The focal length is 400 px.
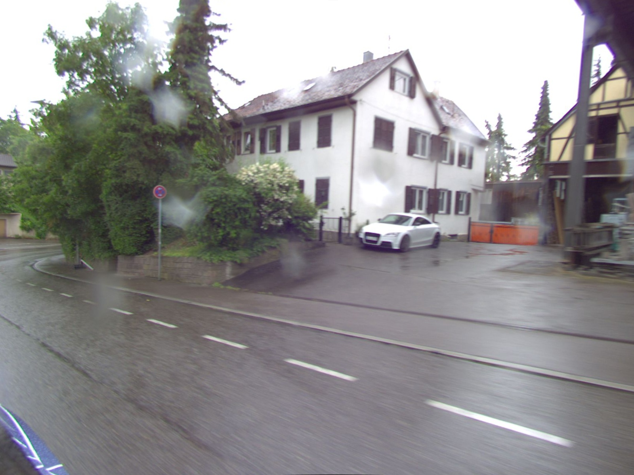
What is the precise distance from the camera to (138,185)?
1680 centimetres

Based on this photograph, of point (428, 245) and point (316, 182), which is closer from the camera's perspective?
point (428, 245)

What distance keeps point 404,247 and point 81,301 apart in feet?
32.3

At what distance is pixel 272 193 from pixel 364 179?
200 inches

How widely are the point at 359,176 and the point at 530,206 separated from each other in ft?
59.7

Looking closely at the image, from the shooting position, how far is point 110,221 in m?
16.3

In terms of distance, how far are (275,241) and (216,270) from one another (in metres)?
2.18

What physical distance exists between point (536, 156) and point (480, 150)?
1217cm

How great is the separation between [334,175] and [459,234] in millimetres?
9515

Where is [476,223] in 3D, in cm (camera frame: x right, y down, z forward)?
(931, -77, 2255)

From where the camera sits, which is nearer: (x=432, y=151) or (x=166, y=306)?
(x=166, y=306)

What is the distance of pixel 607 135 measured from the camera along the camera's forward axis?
866 inches

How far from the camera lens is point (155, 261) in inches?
565

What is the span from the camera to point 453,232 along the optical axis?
21.7 metres

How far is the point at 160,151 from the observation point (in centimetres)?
1465

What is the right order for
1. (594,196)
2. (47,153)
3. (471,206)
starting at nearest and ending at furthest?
1. (47,153)
2. (471,206)
3. (594,196)

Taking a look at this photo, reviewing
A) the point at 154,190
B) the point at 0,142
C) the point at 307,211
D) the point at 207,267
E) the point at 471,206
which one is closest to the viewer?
the point at 207,267

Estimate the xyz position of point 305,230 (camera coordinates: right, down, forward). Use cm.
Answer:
(-42, -24, 1470)

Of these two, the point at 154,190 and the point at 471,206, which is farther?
the point at 471,206

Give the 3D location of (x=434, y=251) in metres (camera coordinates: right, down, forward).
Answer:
(4.31, 0.50, 14.31)

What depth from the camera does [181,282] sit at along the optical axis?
12.7 metres

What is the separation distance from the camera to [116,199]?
1589 centimetres

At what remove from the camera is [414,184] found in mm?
18674
